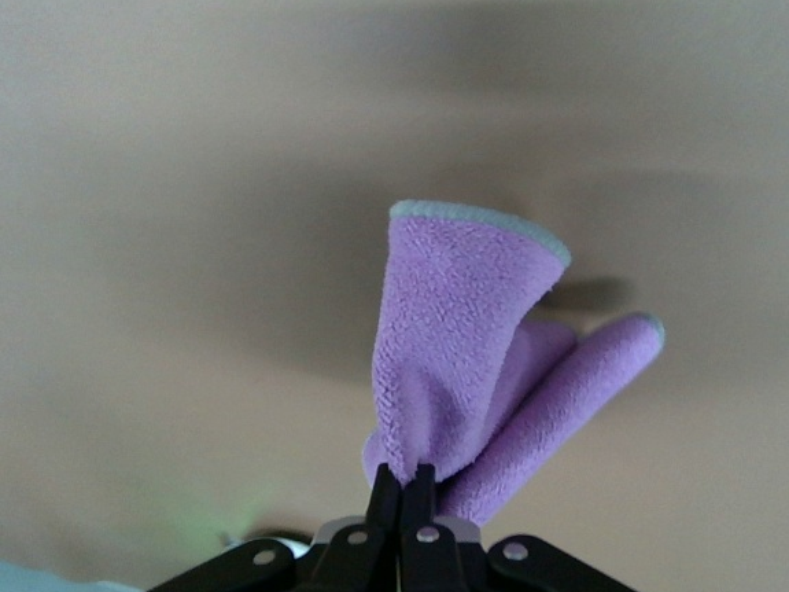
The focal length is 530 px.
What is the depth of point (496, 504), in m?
0.18
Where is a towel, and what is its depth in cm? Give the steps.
Position in the image: (483, 389)
Edges: (499, 508), (533, 224)
Apparent span = sqrt((533 - 499)**2 + (508 - 224)**2) = 286 px
Physical span ~ 9.4 cm
Depth = focal length * physical span / apparent span = 530 * 9.4 / 286 = 17.4 cm
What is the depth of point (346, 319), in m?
0.31
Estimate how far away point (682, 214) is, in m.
0.23
